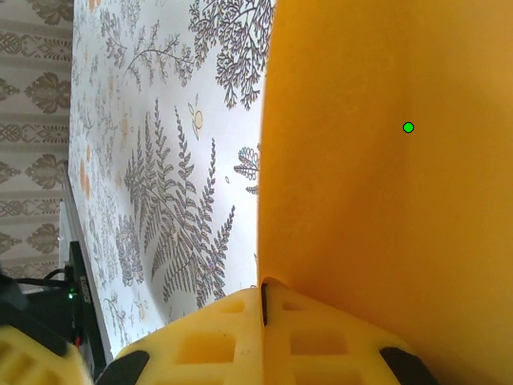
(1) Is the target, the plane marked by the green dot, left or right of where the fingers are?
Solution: right
